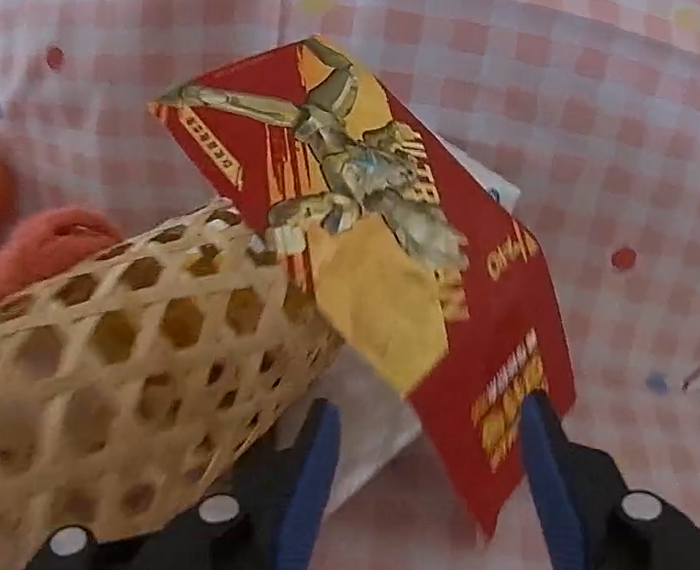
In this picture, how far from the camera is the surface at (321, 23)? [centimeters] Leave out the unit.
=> 21.6
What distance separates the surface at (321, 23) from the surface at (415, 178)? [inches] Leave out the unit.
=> 4.1
